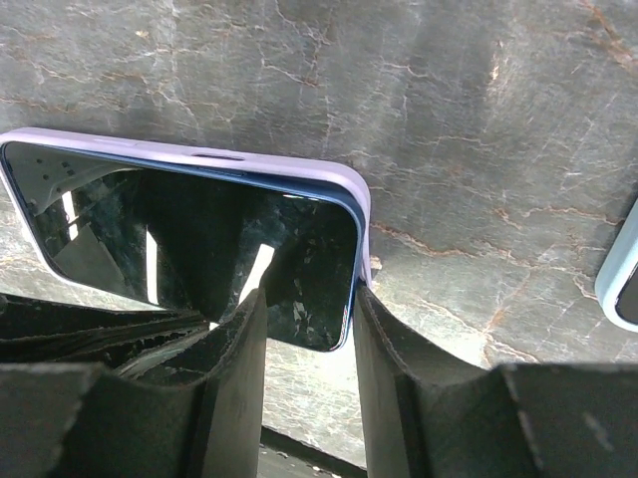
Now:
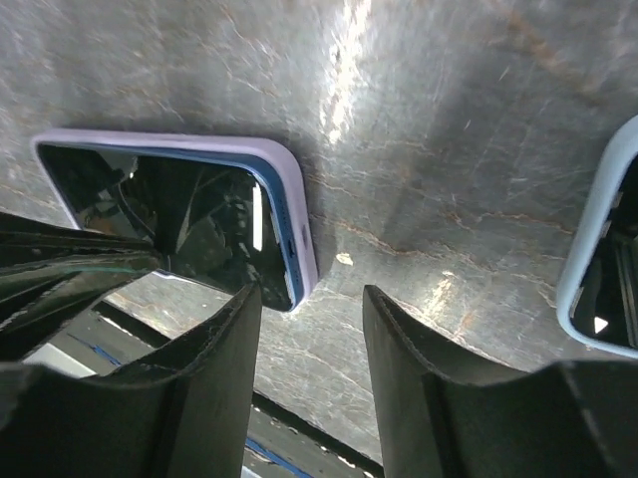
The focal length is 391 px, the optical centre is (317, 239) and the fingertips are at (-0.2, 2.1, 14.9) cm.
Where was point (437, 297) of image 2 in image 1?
[469, 296]
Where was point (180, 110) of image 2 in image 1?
[190, 101]
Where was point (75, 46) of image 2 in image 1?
[47, 19]
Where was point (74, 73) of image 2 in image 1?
[40, 53]
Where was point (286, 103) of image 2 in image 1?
[330, 94]
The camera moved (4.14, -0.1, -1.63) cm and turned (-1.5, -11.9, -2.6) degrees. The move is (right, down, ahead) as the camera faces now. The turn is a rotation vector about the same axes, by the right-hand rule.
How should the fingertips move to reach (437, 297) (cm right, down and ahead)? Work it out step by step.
Match in image 1: (469, 296)
Lens distortion: small
Corrected for the turn = (469, 296) rotated by (1.5, 11.9, 2.6) degrees = (568, 301)
Shift in x = 568 - 437 = 131 px
Pixels from centre = 568 - 317 = 251 px
Depth = (focal length * move right - pixels from centre * move ahead) / shift = (391 * 4.14 - 251 * (-1.63)) / 131 = (1618.74 - (-409.13)) / 131 = 2027.87 / 131 = 15.5 cm
Right of the camera = (x - centre x) * depth / focal length = (437 - 317) * 15.5 / 391 = 4.8 cm
Down from the camera = (y - centre y) * depth / focal length = (297 - 239) * 15.5 / 391 = 2.3 cm
From the fingertips = (right, down, depth) - fingertips = (4.8, 2.3, 15.5) - (-0.2, 2.1, 14.9) = (5.0, 0.2, 0.6) cm
Would closing now pinch that exact spot? maybe
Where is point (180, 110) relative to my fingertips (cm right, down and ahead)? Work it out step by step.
Match in image 1: (190, 101)
Lens distortion: small
Corrected for the turn = (190, 101) rotated by (1.5, 11.9, 2.6) degrees = (281, 92)
Shift in x = 281 - 180 = 101 px
Pixels from centre = 281 - 317 = -36 px
Depth = (focal length * move right - pixels from centre * move ahead) / shift = (391 * 4.14 - (-36) * (-1.63)) / 101 = (1618.74 - 58.68) / 101 = 1560.06 / 101 = 15.4 cm
Right of the camera = (x - centre x) * depth / focal length = (180 - 317) * 15.4 / 391 = -5.4 cm
Down from the camera = (y - centre y) * depth / focal length = (110 - 239) * 15.4 / 391 = -5.1 cm
From the fingertips = (right, down, depth) - fingertips = (-5.4, -5.1, 15.4) - (-0.2, 2.1, 14.9) = (-5.2, -7.2, 0.5) cm
Would closing now pinch that exact spot? no
